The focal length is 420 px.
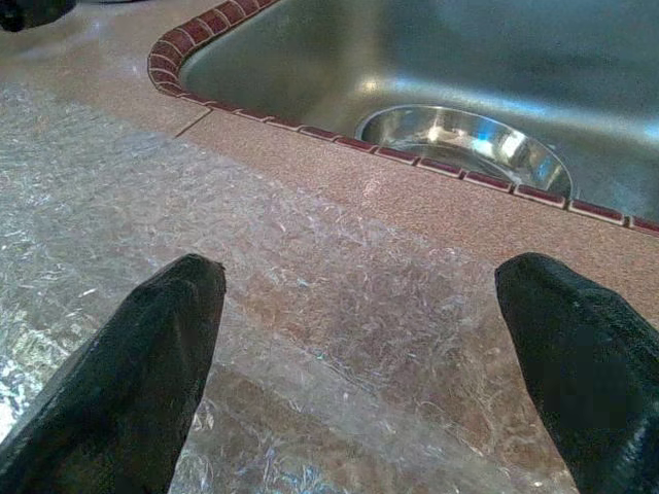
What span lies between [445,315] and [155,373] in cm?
8.5

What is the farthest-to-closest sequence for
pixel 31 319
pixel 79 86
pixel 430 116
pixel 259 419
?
pixel 430 116 > pixel 79 86 > pixel 31 319 > pixel 259 419

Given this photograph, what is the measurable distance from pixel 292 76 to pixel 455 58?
185 millimetres

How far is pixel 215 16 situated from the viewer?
313 mm

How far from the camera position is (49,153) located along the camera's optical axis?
196mm

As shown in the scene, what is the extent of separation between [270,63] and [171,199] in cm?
24.5

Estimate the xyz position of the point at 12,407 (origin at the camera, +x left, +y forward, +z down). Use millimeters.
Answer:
(86, 112, 45)

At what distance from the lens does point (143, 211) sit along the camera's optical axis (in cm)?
16.1

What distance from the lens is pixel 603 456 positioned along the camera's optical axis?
6.5 centimetres

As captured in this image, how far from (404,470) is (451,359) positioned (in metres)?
0.032

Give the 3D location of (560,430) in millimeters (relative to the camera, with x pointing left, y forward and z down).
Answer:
(-43, 76, 35)

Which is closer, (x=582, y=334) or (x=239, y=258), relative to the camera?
(x=582, y=334)

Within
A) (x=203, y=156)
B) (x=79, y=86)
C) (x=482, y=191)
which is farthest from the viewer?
(x=79, y=86)

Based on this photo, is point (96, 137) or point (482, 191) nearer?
point (482, 191)

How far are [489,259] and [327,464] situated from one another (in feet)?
0.264

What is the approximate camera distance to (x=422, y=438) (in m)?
0.098

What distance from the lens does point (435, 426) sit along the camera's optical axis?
0.328 ft

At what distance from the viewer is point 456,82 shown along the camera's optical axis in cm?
45.9

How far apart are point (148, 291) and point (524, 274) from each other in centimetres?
7.5

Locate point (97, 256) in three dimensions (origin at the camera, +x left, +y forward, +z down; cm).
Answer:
(8.2, 14.6, 0.6)

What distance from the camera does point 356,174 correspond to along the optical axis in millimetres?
170

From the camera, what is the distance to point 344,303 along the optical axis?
0.125m
